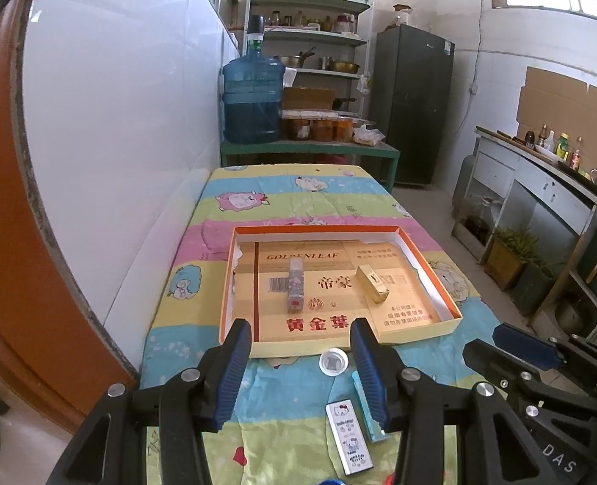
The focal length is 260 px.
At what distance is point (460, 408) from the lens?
5.8 centimetres

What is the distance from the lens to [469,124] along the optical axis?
175.2 centimetres

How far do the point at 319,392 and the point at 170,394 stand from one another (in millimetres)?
212

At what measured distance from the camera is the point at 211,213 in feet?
1.752

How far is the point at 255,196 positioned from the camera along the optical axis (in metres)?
0.611

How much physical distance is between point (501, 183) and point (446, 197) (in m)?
1.081

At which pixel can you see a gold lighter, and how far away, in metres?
(371, 284), 0.347 metres

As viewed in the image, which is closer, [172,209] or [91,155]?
[91,155]

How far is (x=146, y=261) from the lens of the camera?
1.010 feet

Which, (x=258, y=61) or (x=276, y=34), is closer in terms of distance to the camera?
(x=258, y=61)

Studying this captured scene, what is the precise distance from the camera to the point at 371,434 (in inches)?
7.41

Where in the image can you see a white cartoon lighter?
(349, 438)

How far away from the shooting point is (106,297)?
204 millimetres

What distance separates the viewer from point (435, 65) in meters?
1.572

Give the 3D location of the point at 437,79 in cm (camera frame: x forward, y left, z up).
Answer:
(164.9, -115.8, 139.7)

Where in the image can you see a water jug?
(253, 97)

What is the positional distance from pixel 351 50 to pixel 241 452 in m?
2.673

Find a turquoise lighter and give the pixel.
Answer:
(368,414)

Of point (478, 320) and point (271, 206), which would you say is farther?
point (271, 206)

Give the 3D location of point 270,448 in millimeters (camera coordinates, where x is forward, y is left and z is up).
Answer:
(181, 26, -186)

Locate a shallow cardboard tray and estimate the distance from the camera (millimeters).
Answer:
(407, 287), 367 millimeters

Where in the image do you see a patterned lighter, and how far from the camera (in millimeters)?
(296,285), 333 millimeters

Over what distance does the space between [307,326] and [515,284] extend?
140.1 cm
